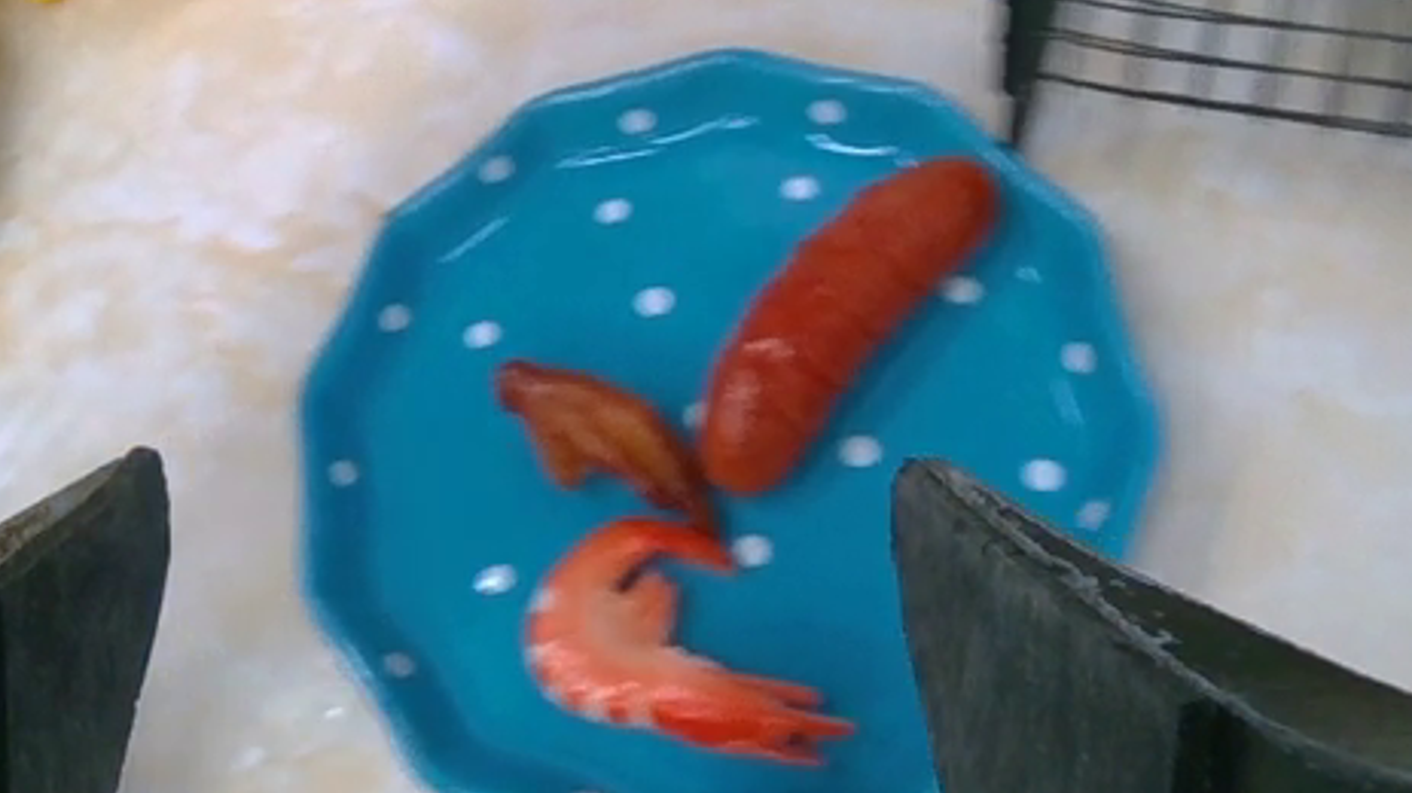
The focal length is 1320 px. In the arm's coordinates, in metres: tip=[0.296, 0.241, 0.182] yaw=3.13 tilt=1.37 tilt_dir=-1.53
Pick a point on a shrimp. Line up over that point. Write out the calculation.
Shrimp: pixel (620, 675)
Spot straight below the gripper: (720, 729)
Error right in the image ≈ -0.021 m
Error up in the image ≈ 0.013 m
Image right, in the arm's axes = (cos(yaw), sin(yaw)) = (cos(3.13), sin(3.13)) = (-1.000, 0.012)
Image up, in the arm's axes = (-sin(yaw), cos(yaw)) = (-0.012, -1.000)
Move = error right × image right + error up × image up = -0.021 × (-1.000, 0.012) + 0.013 × (-0.012, -1.000) = (0.021, -0.013) m
Target = tip + move = (0.296, 0.241) + (0.021, -0.013) = (0.317, 0.228) m
Distance to move = √(0.021² + (-0.013)²) = 0.025 m
Lined up before moving (within 0.02 m)? 0.025 ≥ 0.02, so no
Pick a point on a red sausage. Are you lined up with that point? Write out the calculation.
Red sausage: pixel (870, 263)
Spot straight below the gripper: (720, 729)
Error right in the image ≈ 0.042 m
Error up in the image ≈ 0.095 m
Image right, in the arm's axes = (cos(yaw), sin(yaw)) = (cos(3.13), sin(3.13)) = (-1.000, 0.012)
Image up, in the arm's axes = (-sin(yaw), cos(yaw)) = (-0.012, -1.000)
Move = error right × image right + error up × image up = 0.042 × (-1.000, 0.012) + 0.095 × (-0.012, -1.000) = (-0.043, -0.094) m
Target = tip + move = (0.296, 0.241) + (-0.043, -0.094) = (0.253, 0.147) m
Distance to move = √((-0.043)² + (-0.094)²) = 0.103 m
Lined up (within 0.02 m)? 0.103 ≥ 0.02, so no
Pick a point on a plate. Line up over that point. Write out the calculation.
Plate: pixel (584, 251)
Spot straight below the gripper: (720, 729)
Error right in the image ≈ -0.029 m
Error up in the image ≈ 0.124 m
Image right, in the arm's axes = (cos(yaw), sin(yaw)) = (cos(3.13), sin(3.13)) = (-1.000, 0.012)
Image up, in the arm's axes = (-sin(yaw), cos(yaw)) = (-0.012, -1.000)
Move = error right × image right + error up × image up = -0.029 × (-1.000, 0.012) + 0.124 × (-0.012, -1.000) = (0.028, -0.124) m
Target = tip + move = (0.296, 0.241) + (0.028, -0.124) = (0.324, 0.117) m
Distance to move = √(0.028² + (-0.124)²) = 0.127 m
Lined up before moving (within 0.02 m)? 0.127 ≥ 0.02, so no
